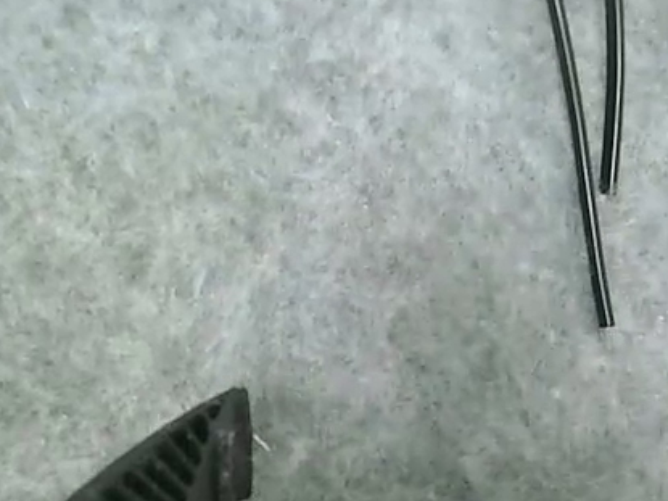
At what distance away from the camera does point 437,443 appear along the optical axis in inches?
6.20

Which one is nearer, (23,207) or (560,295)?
(23,207)

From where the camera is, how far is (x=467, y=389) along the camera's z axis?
16.3 centimetres

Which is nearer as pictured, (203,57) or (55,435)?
(55,435)

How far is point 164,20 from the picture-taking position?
0.16m

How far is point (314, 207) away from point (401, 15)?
5.4 centimetres

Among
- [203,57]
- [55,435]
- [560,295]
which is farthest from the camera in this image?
[560,295]

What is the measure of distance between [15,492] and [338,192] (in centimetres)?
8.8

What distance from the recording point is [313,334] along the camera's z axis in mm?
153

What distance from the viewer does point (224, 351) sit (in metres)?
0.14

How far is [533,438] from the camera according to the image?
0.17 meters

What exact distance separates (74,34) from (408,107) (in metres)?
0.07

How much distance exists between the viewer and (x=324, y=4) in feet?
0.56

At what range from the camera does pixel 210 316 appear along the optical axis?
14.6 cm

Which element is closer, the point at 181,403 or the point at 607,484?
the point at 181,403

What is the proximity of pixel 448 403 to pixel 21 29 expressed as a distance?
0.386 feet

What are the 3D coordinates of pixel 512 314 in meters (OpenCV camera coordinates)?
(0.042, 0.015, 0.171)

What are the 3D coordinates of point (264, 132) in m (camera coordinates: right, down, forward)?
(-0.015, -0.025, 0.159)

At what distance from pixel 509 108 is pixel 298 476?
103 millimetres

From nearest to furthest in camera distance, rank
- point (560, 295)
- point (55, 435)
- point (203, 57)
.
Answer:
point (55, 435) → point (203, 57) → point (560, 295)

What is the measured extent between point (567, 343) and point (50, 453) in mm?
118

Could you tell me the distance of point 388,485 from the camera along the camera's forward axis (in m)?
0.15

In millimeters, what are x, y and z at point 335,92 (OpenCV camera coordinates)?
(0, -36, 167)
